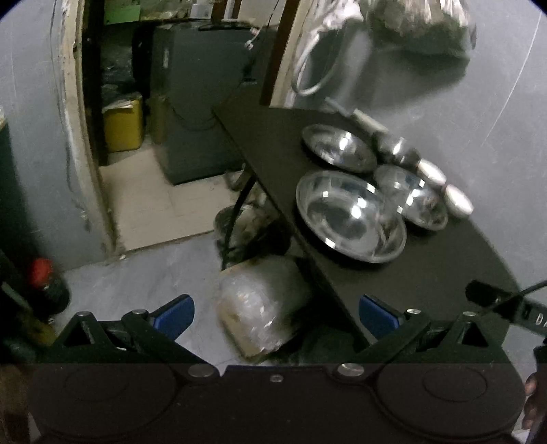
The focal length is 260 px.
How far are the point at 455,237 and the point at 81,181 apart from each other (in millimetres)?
1139

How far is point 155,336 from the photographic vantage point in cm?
7.4

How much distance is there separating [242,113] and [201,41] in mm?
672

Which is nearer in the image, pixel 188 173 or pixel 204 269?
pixel 204 269

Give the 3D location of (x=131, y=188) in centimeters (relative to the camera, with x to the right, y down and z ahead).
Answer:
(-85.9, -28.0, 135.2)

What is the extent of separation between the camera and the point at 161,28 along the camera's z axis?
37.37 inches

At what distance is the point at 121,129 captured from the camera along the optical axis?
4.613 ft

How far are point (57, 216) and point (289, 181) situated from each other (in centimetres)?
94.6

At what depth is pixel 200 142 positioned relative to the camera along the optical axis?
128.3cm

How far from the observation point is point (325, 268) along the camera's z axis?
31.0 centimetres

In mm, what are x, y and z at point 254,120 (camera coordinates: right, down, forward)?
(-47, -263, 550)

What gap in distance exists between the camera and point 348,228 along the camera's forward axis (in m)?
0.367

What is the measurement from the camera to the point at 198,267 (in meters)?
1.122

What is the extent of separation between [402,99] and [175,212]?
1.178 m

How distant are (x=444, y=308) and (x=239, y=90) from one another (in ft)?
4.056

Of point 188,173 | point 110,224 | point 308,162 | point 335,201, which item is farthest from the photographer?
point 188,173

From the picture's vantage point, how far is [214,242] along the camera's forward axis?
48.65 inches

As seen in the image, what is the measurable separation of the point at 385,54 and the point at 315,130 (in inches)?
15.55

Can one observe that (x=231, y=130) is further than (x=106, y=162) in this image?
No

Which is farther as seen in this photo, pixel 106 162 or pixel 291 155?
pixel 106 162

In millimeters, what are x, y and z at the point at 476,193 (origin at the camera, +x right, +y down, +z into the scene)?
(477, -98, 461)

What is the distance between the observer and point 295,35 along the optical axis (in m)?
0.709

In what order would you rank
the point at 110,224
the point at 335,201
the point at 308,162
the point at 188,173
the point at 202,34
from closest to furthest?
the point at 335,201, the point at 308,162, the point at 202,34, the point at 110,224, the point at 188,173
